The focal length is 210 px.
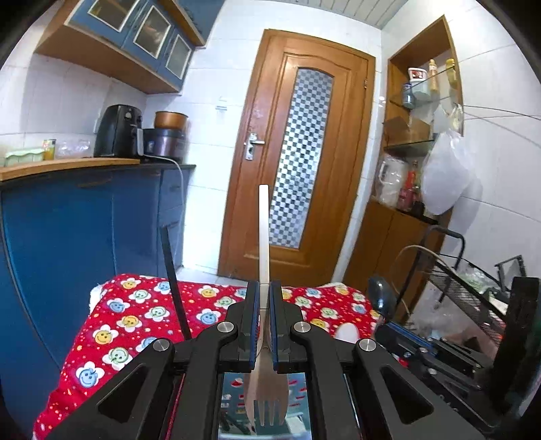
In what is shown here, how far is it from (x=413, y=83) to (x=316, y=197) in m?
1.017

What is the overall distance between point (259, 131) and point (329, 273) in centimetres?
111.8

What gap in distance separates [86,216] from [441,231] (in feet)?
3.439

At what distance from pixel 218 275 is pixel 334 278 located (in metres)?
0.880

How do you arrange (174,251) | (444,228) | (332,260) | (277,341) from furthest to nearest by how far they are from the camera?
(332,260)
(174,251)
(444,228)
(277,341)

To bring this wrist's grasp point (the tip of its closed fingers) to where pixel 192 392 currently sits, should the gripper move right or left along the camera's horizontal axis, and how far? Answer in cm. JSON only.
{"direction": "left", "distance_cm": 2.2}

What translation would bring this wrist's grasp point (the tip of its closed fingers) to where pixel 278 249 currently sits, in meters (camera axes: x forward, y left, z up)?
(1.328, -0.088, -0.086)

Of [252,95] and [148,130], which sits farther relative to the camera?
[252,95]

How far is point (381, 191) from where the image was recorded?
107.5 cm

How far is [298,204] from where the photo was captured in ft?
4.517

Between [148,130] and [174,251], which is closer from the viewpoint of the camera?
[148,130]

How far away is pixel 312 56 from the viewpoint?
41.45 inches

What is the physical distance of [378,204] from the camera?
108.6 centimetres

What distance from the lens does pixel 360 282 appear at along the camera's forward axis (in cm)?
110.0

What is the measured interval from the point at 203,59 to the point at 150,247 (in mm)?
1357

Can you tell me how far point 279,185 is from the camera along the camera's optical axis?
4.410 ft

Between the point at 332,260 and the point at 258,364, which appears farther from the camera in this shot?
the point at 332,260

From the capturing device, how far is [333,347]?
0.066 metres

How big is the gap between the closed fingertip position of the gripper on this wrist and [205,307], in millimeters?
254

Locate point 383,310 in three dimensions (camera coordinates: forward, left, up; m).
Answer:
(0.150, -0.101, -0.067)

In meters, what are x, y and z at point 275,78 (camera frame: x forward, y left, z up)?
(1.123, -0.059, 1.022)

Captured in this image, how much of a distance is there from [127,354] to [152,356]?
225 mm

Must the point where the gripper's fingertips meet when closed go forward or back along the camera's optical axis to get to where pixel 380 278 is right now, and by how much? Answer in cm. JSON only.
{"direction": "forward", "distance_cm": 3.6}

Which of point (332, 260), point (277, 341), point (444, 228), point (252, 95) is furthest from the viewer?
point (332, 260)

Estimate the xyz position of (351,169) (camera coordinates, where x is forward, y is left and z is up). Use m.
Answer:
(1.289, -0.574, 0.423)

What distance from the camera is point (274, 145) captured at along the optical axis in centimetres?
126.1

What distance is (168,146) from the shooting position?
3.497ft
